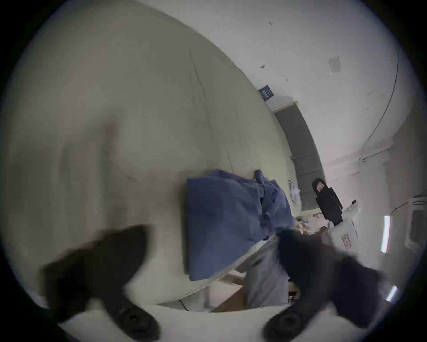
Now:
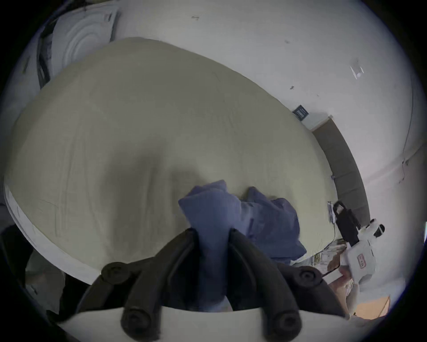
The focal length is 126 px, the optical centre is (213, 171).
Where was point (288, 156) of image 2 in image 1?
[256, 128]
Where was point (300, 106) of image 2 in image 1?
[266, 86]
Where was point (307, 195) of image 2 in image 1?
[273, 171]
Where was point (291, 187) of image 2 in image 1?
[260, 159]
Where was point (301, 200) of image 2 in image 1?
[269, 175]
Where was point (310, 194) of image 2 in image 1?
[276, 170]
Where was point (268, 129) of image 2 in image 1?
[237, 96]
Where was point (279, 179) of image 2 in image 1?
[250, 148]
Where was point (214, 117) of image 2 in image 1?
[181, 66]
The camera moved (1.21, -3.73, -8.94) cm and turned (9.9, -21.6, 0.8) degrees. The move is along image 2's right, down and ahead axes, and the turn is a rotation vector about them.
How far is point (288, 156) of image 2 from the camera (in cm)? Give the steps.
In image 1: (256, 128)
Lens distortion: too large to triangulate
Depth ≈ 49.4 cm
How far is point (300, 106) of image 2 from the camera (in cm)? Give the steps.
In image 1: (266, 86)
Lens distortion: too large to triangulate
Depth ≈ 97.0 cm
